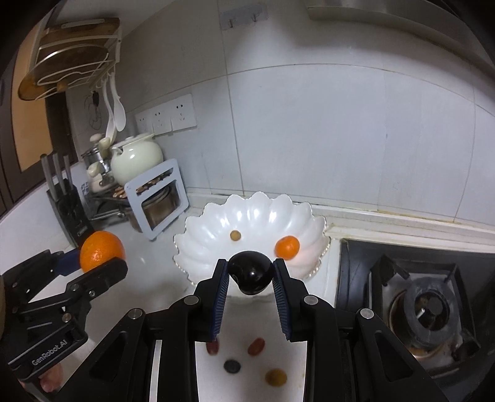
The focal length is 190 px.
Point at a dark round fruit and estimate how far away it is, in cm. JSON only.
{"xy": [251, 270], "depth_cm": 11.0}
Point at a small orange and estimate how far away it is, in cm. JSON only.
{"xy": [102, 246], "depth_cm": 11.1}
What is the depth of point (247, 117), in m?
0.387
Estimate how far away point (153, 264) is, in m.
0.382
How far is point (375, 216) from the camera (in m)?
0.370
